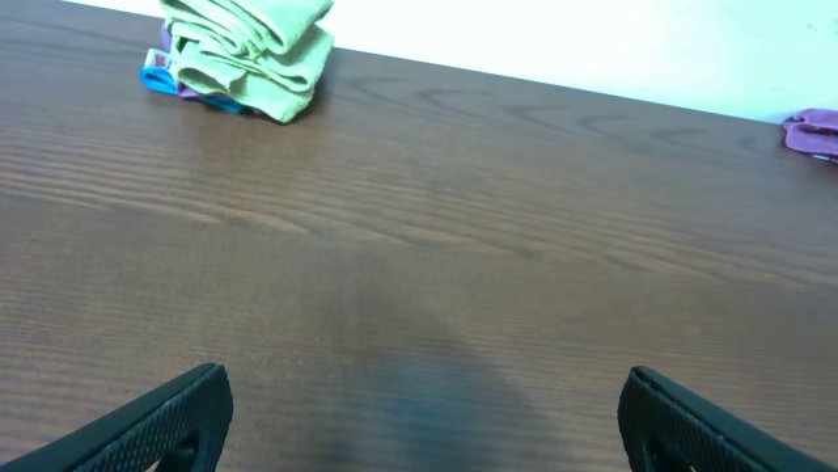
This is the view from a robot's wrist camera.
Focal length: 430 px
Would a 23 cm advance of the TCP along its approach vector fall short of the green cloth near 252,46?
Yes
Say whether the arm needs to shift left or right to align with the green cloth near 252,46. Tell me briefly.
The green cloth near 252,46 lies to the gripper's left.
For alignment with the green cloth near 252,46, how much vertical motion in the tool frame does the gripper need? Use a full sentence.
In the eye-in-hand camera, the up/down gap between the gripper's aim and the green cloth near 252,46 is 6 cm up.
